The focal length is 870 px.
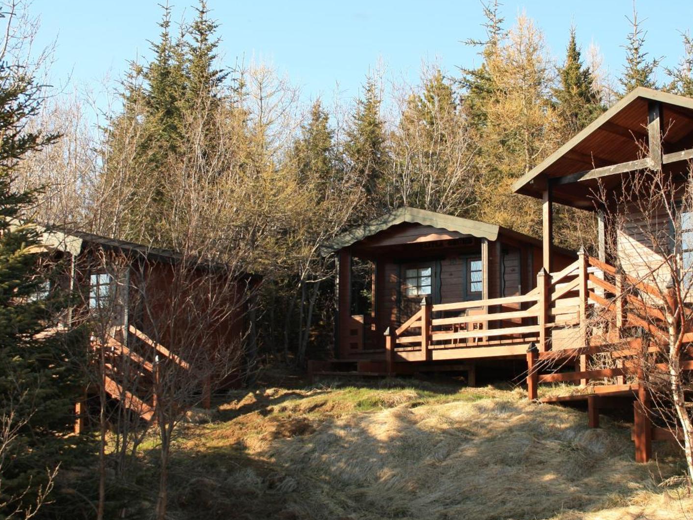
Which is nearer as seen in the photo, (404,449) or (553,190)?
(404,449)

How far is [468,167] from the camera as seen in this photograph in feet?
103

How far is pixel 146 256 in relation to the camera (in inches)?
697

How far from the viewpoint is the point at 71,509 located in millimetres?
9872

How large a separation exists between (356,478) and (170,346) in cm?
471

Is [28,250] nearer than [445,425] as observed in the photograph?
Yes

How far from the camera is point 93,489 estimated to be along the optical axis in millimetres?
10066

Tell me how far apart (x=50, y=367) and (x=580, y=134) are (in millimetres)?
10870

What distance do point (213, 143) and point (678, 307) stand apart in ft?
64.6

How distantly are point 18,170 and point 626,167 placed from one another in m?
10.8

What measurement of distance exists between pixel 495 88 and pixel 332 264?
1171 centimetres

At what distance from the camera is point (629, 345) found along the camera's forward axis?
11934mm

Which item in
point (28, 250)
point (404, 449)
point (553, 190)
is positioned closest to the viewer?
point (28, 250)

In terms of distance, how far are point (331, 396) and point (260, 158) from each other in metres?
11.4

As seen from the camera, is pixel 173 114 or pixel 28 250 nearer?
pixel 28 250

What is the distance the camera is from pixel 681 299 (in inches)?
405

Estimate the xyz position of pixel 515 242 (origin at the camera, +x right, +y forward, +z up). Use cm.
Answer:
(397, 2034, 41)

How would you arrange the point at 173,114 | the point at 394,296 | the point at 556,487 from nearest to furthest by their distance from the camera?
the point at 556,487 → the point at 394,296 → the point at 173,114

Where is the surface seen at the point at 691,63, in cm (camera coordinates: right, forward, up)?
(1309, 3282, 745)

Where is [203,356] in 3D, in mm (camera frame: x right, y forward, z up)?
(-2254, 13748, -1522)

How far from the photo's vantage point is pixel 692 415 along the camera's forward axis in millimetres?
12196

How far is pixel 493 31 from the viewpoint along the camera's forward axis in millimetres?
37423

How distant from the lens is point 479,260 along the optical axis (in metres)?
21.3
